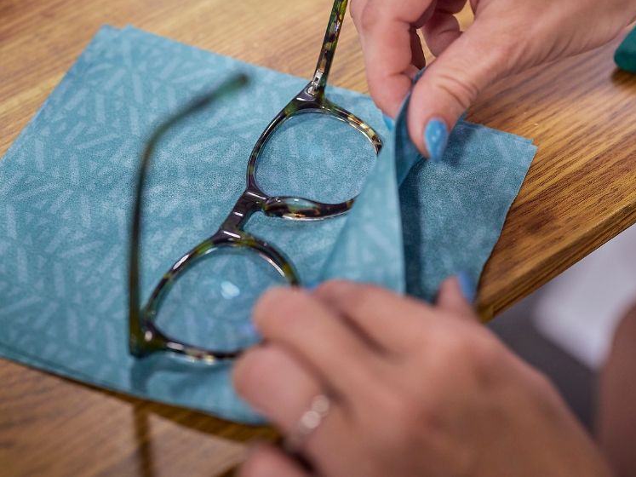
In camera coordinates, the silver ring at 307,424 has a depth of 361 mm.
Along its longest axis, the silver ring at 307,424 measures 20 mm.
